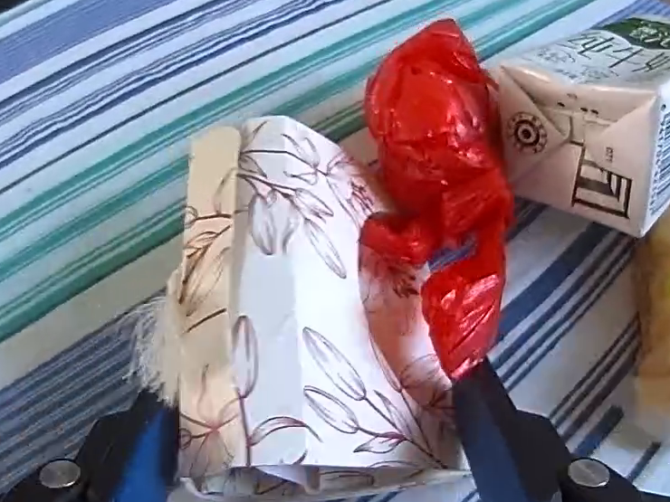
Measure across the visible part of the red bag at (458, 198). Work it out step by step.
Physical size ≈ 2.6 cm
Edge pixels: (392, 197), (512, 200)
Apparent size = √((512 − 392)² + (200 − 197)²) = 120 px
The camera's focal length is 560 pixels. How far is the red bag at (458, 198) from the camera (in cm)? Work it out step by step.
Depth = focal length × physical size / apparent size = 560 × 2.6 / 120 = 12.1 cm
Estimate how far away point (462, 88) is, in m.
0.12
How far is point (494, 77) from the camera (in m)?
0.12
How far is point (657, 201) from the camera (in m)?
0.11
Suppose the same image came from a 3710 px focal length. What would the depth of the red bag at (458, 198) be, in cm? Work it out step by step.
Depth = focal length × physical size / apparent size = 3710 × 2.6 / 120 = 80.4 cm
